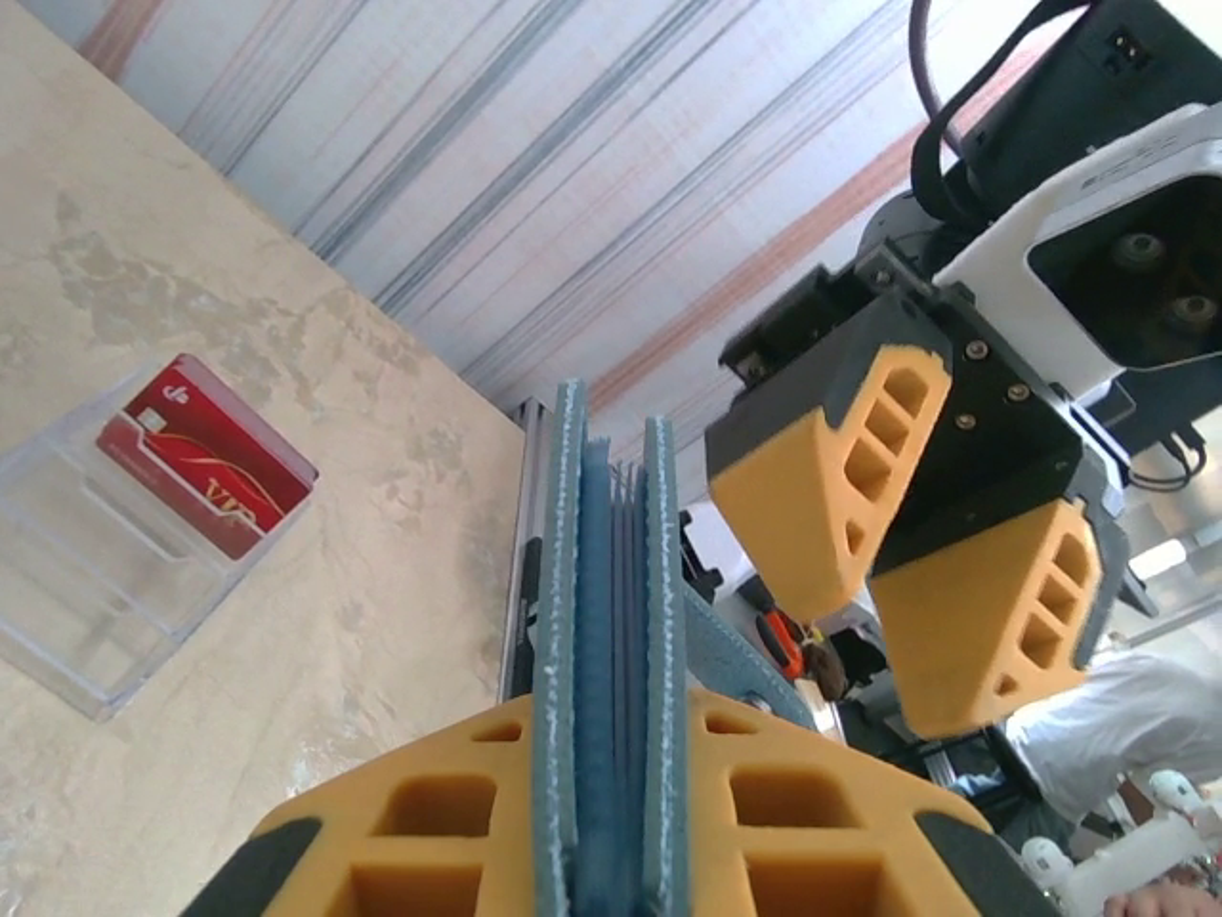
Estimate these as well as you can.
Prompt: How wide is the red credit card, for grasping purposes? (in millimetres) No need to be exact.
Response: That'd be about 61 millimetres.

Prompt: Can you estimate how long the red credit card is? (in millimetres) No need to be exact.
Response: It measures roughly 87 millimetres.

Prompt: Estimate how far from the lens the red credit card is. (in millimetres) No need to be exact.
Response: Depth: 352 millimetres.

